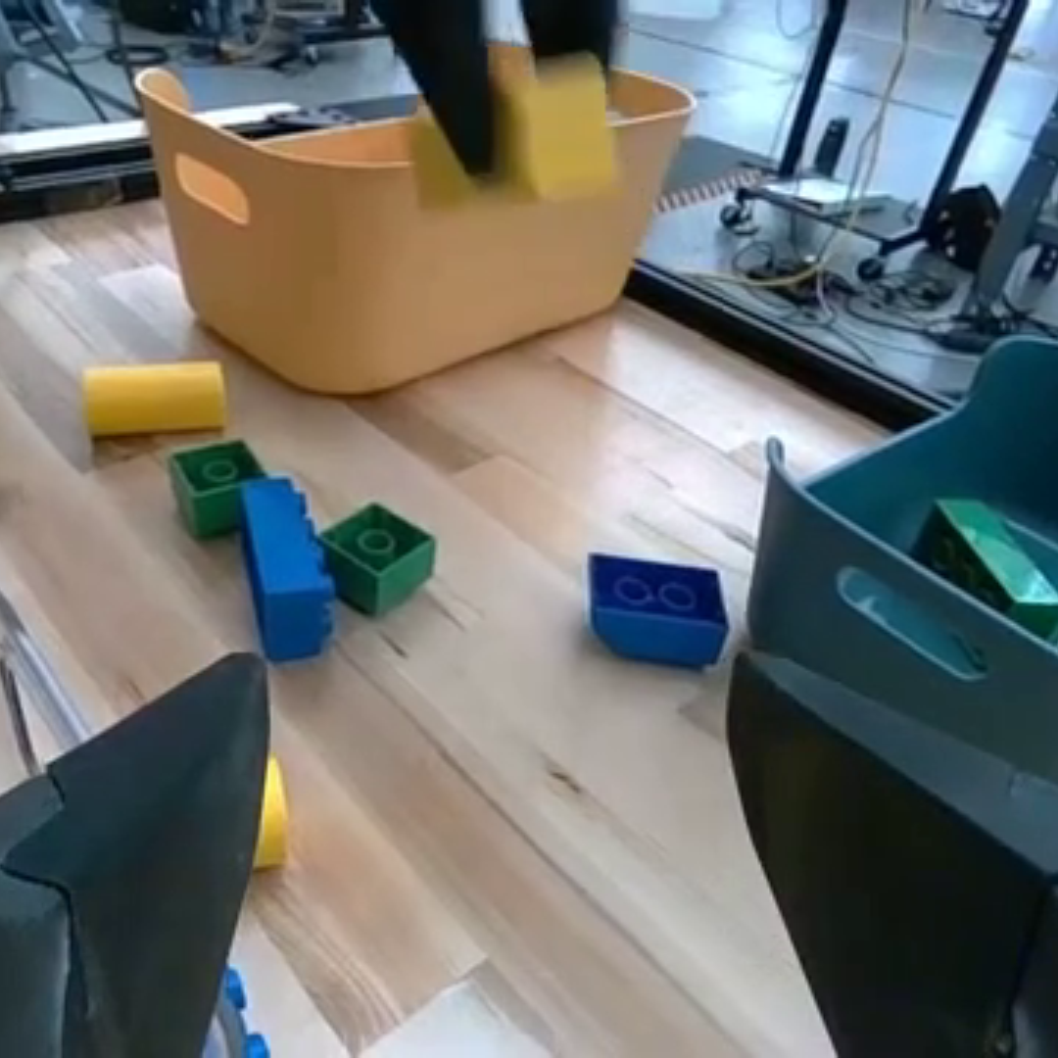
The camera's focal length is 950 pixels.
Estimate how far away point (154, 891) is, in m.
0.072
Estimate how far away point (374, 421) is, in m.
0.450
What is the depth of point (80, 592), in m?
0.342
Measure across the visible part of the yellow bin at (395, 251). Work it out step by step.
Actual span ≈ 25.6 cm
Edge pixels: (170, 231), (647, 234)
Apparent span = √((647 - 170)² + (234 - 231)²) = 477 px
